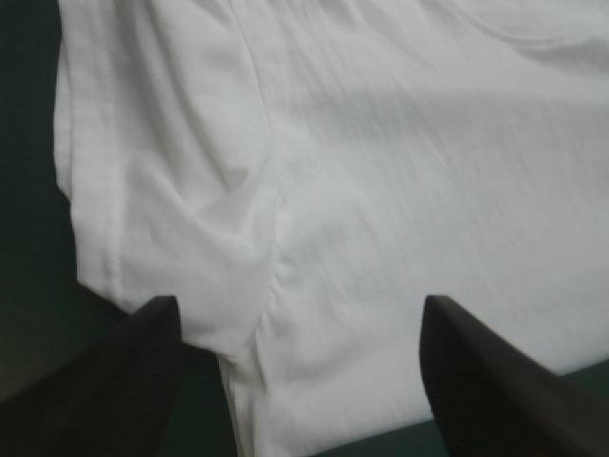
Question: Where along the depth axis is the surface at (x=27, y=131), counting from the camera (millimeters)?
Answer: 212 millimeters

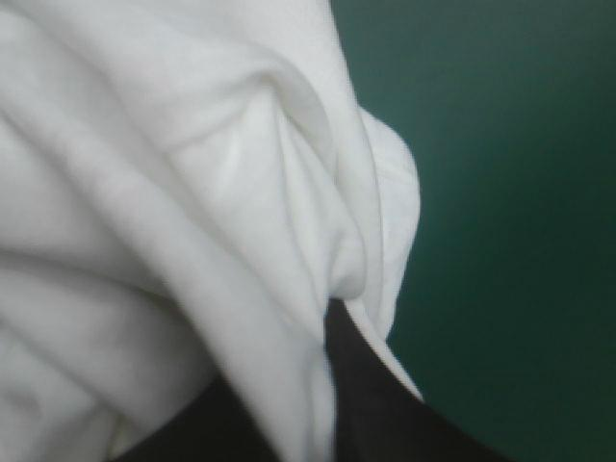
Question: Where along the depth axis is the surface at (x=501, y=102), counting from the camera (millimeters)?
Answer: 178 millimeters

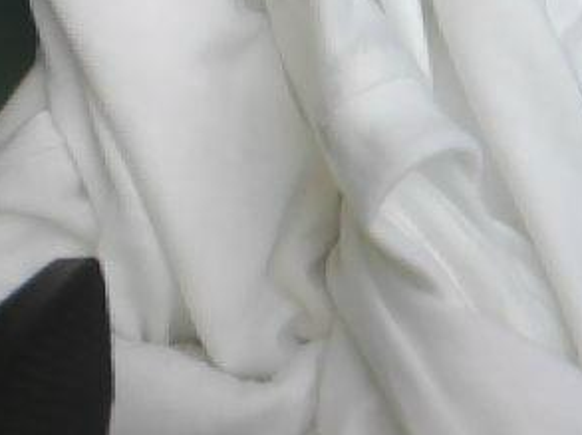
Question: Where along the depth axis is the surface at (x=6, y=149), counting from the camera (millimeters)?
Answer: 237 millimeters

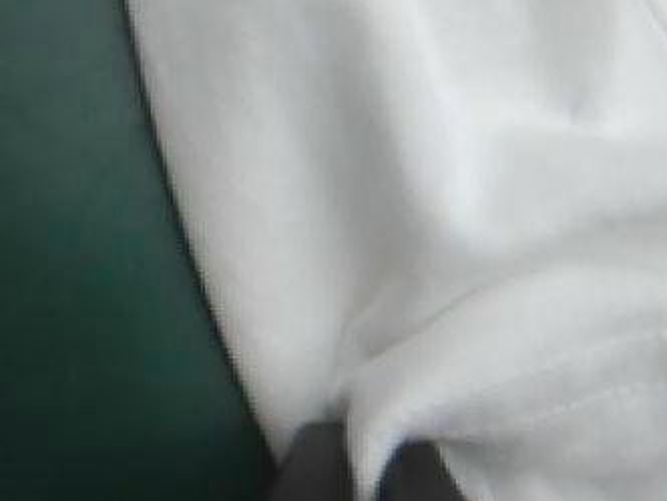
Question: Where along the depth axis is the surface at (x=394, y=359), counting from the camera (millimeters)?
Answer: 116 millimeters

